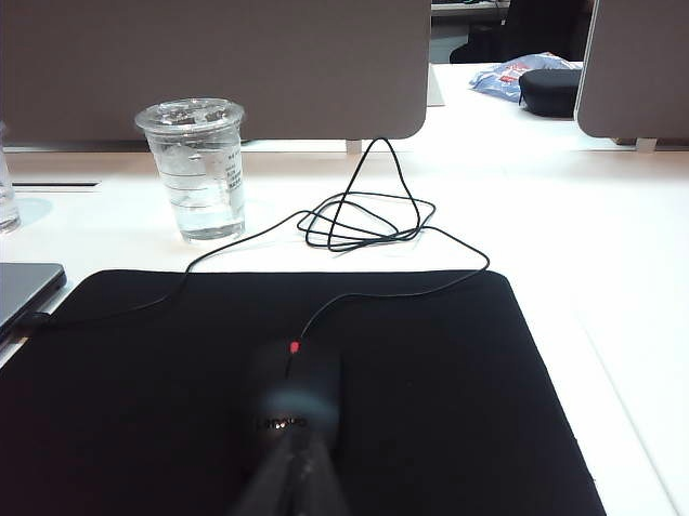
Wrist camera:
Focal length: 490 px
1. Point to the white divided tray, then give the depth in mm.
I can't see the white divided tray here.
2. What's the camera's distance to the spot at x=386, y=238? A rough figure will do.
Measured from the camera, the spot at x=386, y=238 is 475 mm away.
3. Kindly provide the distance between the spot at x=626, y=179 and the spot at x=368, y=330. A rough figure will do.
The estimated distance from the spot at x=368, y=330 to the spot at x=626, y=179 is 424 mm.
